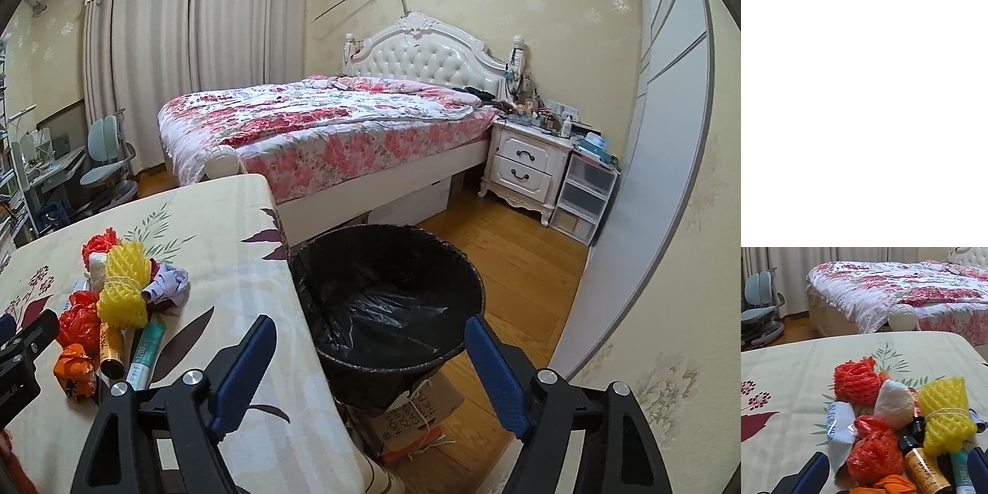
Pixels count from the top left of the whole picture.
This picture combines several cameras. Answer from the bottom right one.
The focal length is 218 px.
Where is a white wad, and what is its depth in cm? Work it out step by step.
Location: (895, 401)
Opposite edges: (876, 400), (914, 411)
Apparent size = sqrt((914 - 876)^2 + (411 - 400)^2) = 40 px
Real size ≈ 4.0 cm
Depth = focal length * real size / apparent size = 218 * 4.0 / 40 = 21.8 cm
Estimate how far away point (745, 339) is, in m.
1.98
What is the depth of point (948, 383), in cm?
20.1
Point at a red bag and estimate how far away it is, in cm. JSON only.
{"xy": [872, 456], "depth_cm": 16.8}
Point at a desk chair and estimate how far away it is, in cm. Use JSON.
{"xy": [760, 311], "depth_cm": 183.8}
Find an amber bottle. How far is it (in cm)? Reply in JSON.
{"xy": [925, 471], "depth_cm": 18.0}
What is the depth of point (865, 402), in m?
0.26
